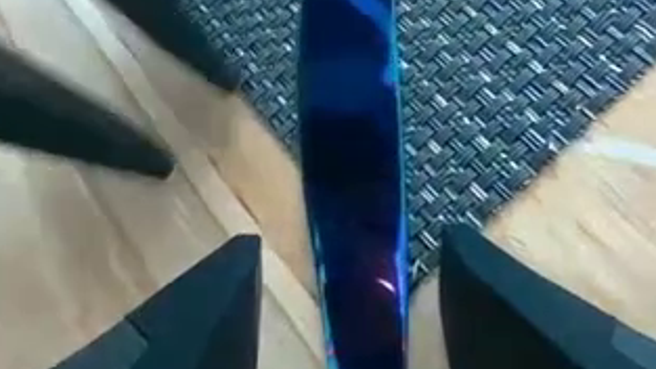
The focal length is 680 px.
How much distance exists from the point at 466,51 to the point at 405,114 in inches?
0.60

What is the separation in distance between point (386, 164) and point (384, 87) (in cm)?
1.5

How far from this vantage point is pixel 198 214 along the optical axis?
5.45 inches

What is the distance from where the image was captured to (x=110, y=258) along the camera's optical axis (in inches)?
5.82

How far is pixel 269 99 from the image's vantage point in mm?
138

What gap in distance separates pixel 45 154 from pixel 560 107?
0.090 metres

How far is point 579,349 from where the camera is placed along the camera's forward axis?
6.9 cm

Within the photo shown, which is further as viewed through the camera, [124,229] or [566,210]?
[124,229]

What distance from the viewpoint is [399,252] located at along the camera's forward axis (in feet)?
0.385

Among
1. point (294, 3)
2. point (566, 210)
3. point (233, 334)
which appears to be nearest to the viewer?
point (233, 334)

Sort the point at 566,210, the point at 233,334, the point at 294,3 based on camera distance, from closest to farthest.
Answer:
the point at 233,334 → the point at 566,210 → the point at 294,3

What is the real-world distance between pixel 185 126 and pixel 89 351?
84 mm

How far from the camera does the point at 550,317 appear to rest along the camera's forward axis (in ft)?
0.251

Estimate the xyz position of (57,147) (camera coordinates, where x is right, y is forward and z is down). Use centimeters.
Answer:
(-4.9, 12.0, -0.7)

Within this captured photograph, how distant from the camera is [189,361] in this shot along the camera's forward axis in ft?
0.216

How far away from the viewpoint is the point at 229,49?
0.475 ft

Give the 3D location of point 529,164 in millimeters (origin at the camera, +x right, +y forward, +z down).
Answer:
(32, 111, -3)

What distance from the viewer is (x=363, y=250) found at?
12.0cm

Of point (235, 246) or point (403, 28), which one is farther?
point (403, 28)

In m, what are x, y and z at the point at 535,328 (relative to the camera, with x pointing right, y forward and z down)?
(0.022, 0.074, 0.015)

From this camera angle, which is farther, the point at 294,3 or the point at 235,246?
the point at 294,3

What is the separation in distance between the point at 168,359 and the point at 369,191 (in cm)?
6.2

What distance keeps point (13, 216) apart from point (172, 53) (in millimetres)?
70
